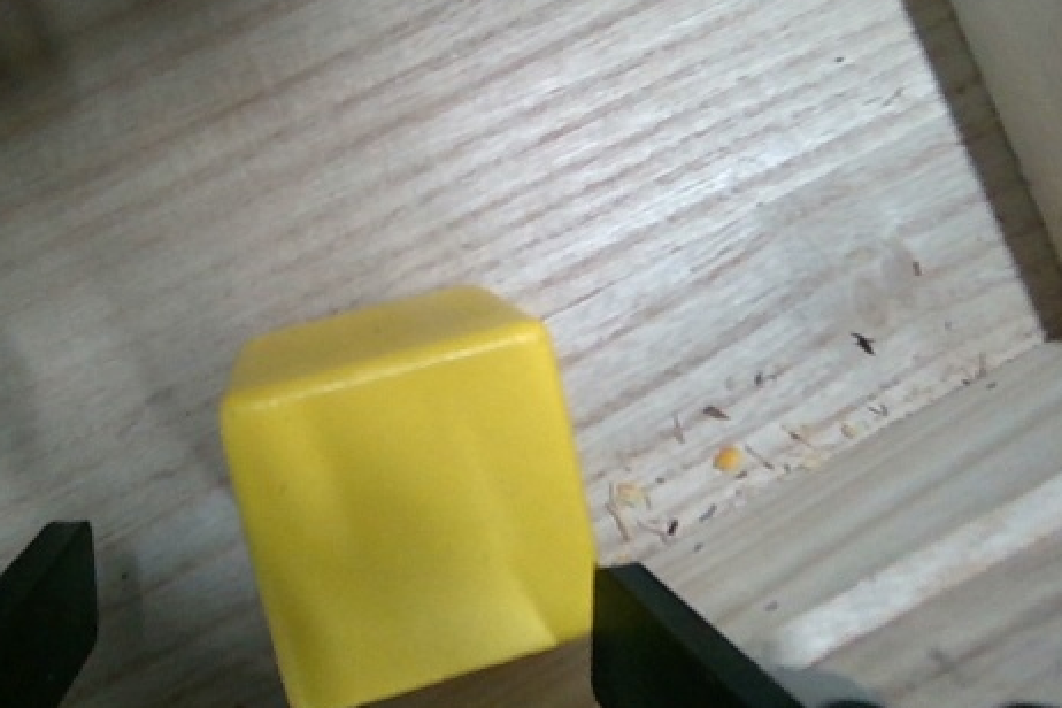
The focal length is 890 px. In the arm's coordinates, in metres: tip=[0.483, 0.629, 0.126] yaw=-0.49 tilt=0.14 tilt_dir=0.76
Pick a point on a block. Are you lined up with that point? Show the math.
Block: pixel (398, 509)
Where the gripper would land: (363, 550)
Offset right in the picture ≈ 0.006 m
Offset up in the picture ≈ 0.019 m
Picture right, in the arm's axes = (cos(yaw), sin(yaw)) = (cos(-0.49), sin(-0.49)) = (0.882, -0.471)
Picture up, in the arm's axes = (-sin(yaw), cos(yaw)) = (0.471, 0.882)
Move = offset right · picture right + offset up · picture up = 0.006 · (0.882, -0.471) + 0.019 · (0.471, 0.882) = (0.014, 0.014) m
Goal = tip + move = (0.483, 0.629) + (0.014, 0.014) = (0.497, 0.643) m
Length of the move = √(0.014² + 0.014²) = 0.01980 m
Lined up (within 0.02 m)? 0.01980 < 0.02, so yes
